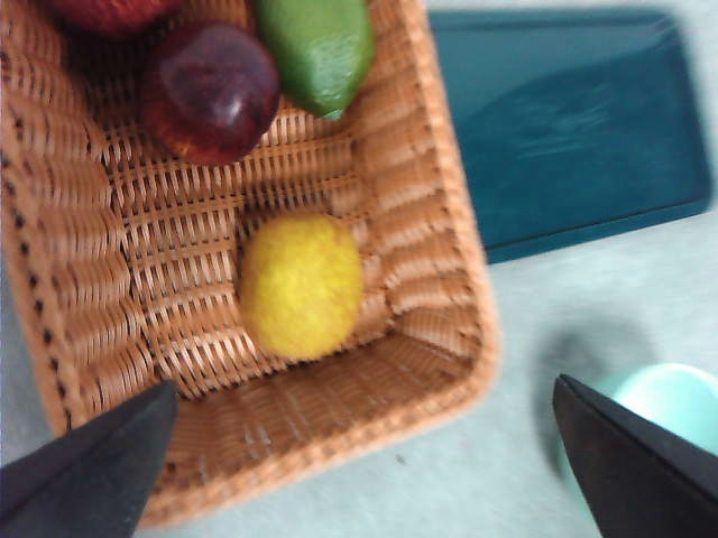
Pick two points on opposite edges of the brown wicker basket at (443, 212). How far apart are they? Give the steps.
Real span ≈ 19.8 cm
Edges: (9, 280), (462, 172)
Apparent span = sqrt((462 - 9)^2 + (280 - 172)^2) = 466 px
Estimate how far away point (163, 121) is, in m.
0.219
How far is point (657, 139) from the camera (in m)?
0.382
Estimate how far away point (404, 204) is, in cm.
27.2
